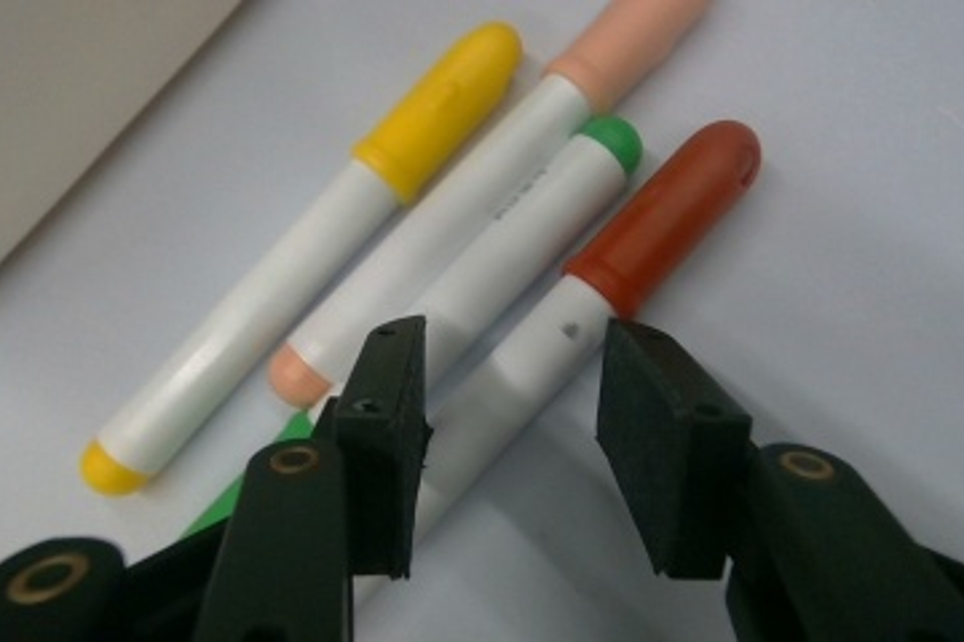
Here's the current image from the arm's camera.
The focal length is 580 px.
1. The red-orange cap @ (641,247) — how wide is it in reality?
15 millimetres
